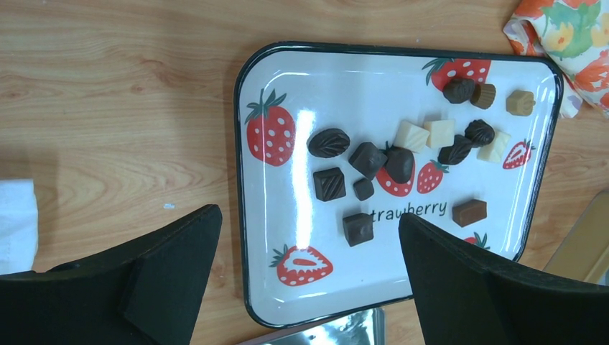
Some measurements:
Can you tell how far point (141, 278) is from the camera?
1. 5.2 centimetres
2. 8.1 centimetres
2
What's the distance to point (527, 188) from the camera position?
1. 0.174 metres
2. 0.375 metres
2
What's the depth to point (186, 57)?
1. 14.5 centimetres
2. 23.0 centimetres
2
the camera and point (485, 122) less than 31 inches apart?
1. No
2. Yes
2
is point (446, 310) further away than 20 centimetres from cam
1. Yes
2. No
2
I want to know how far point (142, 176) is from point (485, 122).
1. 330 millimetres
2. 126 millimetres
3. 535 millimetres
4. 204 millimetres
1
